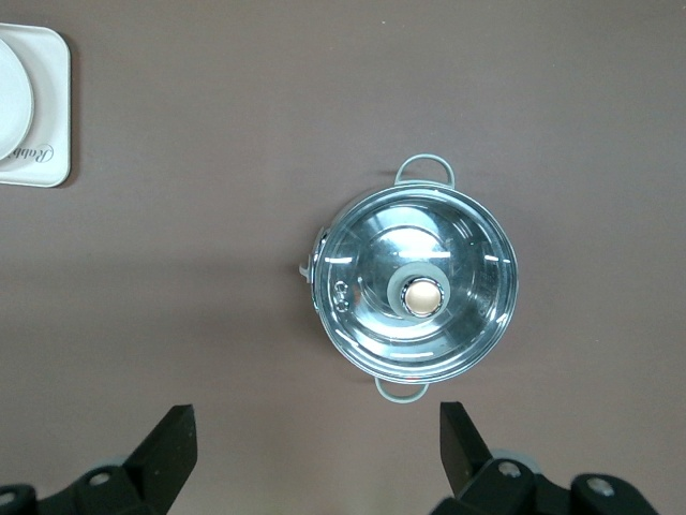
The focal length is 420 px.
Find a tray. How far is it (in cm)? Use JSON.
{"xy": [48, 118], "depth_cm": 59.4}
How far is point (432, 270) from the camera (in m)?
0.456
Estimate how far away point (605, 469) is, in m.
0.659
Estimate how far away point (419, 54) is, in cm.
58.1
